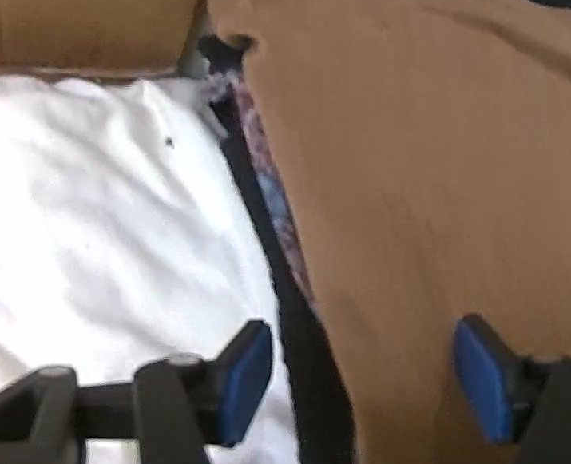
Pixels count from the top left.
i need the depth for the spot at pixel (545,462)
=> Roughly 6.8 centimeters from the viewpoint.
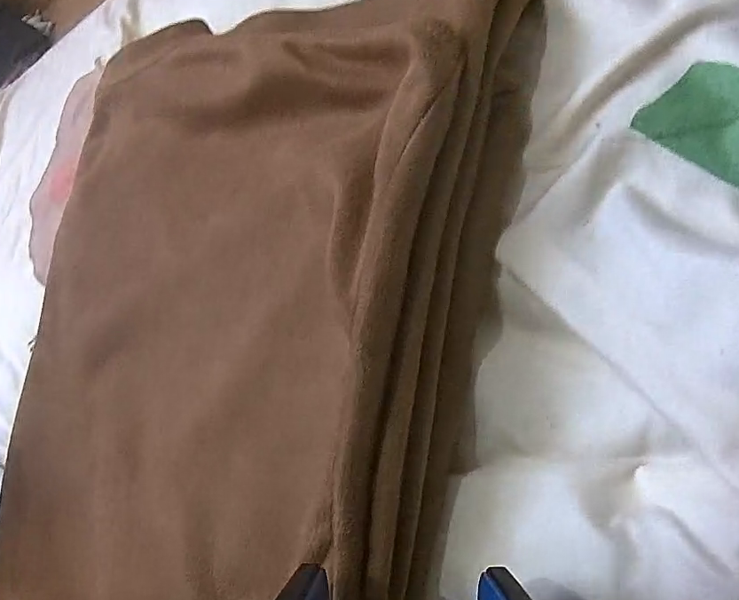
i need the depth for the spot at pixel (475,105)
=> Roughly 21.8 centimeters from the viewpoint.
